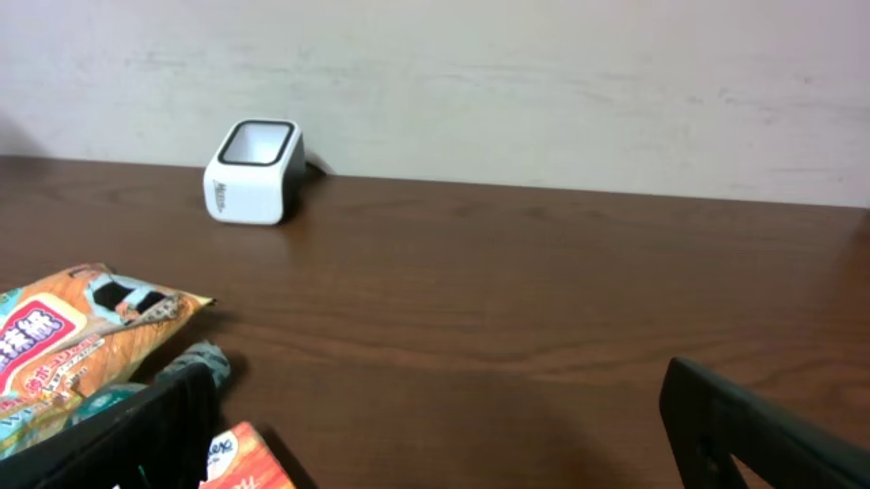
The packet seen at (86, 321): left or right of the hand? Pretty sure it's left.
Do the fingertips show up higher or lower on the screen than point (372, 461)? In the image, the fingertips appear higher than point (372, 461).
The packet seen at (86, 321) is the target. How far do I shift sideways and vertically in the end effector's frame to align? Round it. Move the gripper 22 centimeters to the left and 9 centimeters down.
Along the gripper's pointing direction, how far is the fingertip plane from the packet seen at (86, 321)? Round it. Still 16 centimeters.
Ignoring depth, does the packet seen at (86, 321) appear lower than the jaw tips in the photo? No.
